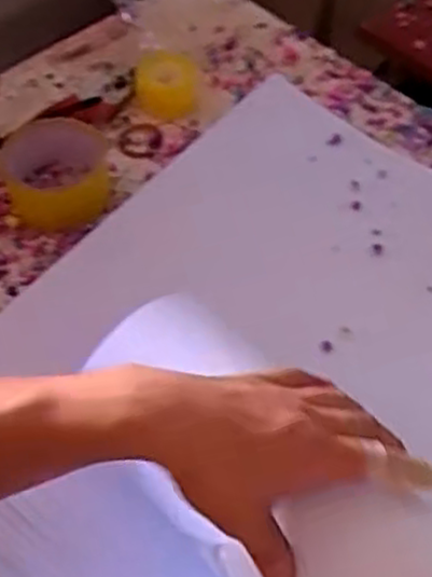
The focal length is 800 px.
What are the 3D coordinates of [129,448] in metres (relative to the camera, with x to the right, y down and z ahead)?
(-0.044, 0.081, 0.398)

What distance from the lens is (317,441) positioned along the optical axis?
16.42 inches

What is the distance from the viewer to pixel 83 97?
2.721 ft

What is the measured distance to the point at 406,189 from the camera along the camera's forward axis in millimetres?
745

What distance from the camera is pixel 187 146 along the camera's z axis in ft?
2.51

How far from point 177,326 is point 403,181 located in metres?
0.32

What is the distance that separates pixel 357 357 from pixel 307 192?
0.17 metres

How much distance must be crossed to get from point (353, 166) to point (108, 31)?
0.33 metres

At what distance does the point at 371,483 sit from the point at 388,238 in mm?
317

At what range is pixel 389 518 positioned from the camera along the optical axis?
1.441 ft

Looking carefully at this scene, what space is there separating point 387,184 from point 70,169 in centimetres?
29.3

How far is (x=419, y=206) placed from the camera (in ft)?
2.39

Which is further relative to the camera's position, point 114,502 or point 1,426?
point 114,502

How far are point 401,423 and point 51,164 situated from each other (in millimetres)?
394

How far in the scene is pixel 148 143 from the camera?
2.597ft

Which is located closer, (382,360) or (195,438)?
(195,438)

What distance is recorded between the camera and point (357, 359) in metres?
0.63

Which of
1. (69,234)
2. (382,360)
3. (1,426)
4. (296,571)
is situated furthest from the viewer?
(69,234)

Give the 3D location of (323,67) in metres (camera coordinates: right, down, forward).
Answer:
(0.114, -0.232, 0.870)

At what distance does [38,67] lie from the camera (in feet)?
2.88

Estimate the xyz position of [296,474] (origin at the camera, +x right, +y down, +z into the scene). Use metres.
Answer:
(0.043, 0.099, 0.417)

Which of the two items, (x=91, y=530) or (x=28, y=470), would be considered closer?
(x=28, y=470)

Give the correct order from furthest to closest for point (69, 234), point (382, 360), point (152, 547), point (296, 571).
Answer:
1. point (69, 234)
2. point (382, 360)
3. point (152, 547)
4. point (296, 571)
